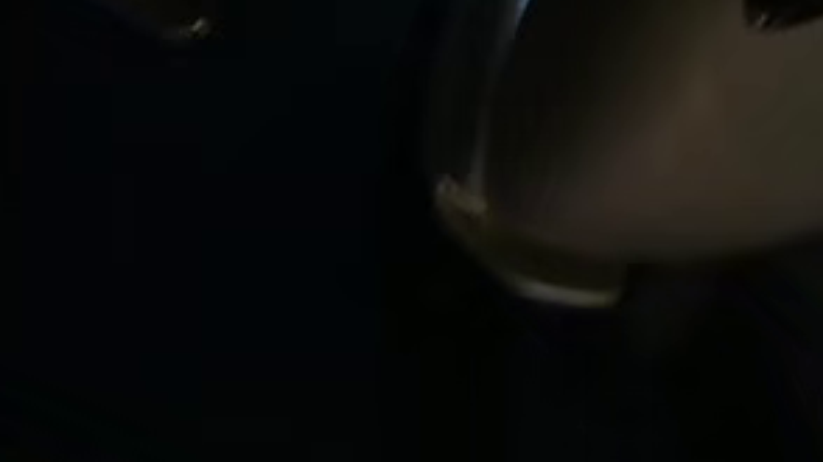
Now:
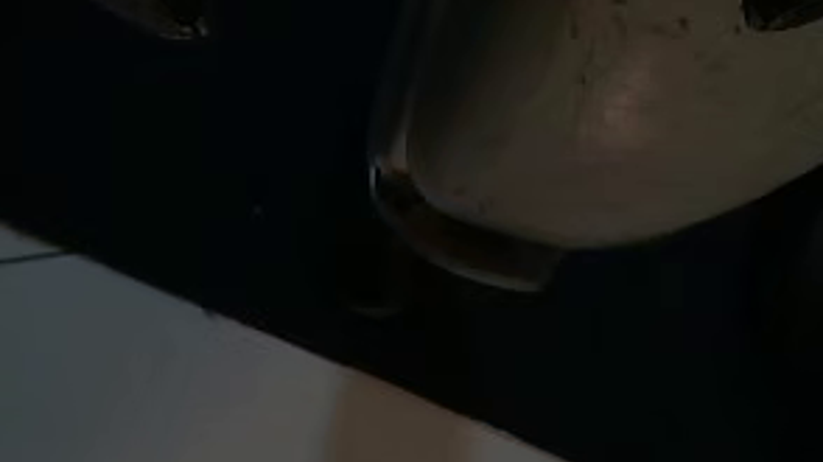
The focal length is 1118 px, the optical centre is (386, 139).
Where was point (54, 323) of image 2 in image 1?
out of view
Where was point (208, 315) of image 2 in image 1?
out of view
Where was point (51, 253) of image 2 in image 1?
out of view
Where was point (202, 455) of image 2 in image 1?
out of view
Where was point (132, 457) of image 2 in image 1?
out of view
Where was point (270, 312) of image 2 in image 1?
out of view
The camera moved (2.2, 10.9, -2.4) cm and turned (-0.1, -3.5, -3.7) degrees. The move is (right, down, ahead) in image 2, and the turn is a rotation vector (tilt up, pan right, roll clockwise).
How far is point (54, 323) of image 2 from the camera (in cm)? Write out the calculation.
Match in image 1: out of view, so can't triangulate
Depth by eye ≈ 60.5 cm
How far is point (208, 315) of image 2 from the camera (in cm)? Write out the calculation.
Match in image 1: out of view, so can't triangulate
Depth by eye ≈ 61.2 cm
